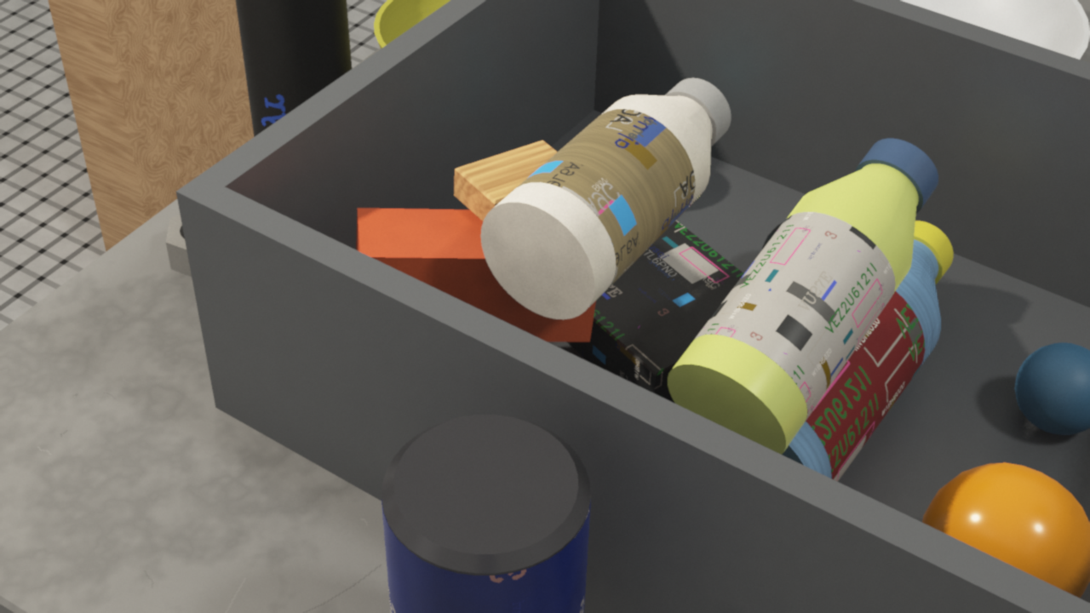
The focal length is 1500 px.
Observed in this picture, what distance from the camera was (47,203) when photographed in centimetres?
227.2

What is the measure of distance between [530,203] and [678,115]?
0.282 feet

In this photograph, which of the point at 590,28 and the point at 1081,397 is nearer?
the point at 1081,397

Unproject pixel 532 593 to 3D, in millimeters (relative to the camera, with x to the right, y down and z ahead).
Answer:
(-4, 88, 461)

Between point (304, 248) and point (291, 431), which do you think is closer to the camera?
point (304, 248)

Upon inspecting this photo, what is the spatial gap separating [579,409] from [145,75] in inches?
61.12

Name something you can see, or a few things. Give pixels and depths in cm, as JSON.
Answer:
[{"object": "ball", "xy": [1056, 388], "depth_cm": 62.9}]

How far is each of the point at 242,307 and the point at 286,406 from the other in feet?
0.162

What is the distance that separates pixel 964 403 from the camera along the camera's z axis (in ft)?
2.188

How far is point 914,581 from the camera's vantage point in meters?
0.461

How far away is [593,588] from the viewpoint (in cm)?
56.7

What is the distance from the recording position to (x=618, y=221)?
0.573 meters

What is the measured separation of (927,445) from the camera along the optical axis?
64.8 cm

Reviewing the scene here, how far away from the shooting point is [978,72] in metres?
0.680

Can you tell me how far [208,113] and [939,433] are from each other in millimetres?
1588

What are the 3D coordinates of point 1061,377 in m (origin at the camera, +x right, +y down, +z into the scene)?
(0.217, 0.030, 0.629)

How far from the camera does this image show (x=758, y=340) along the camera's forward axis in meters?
0.526
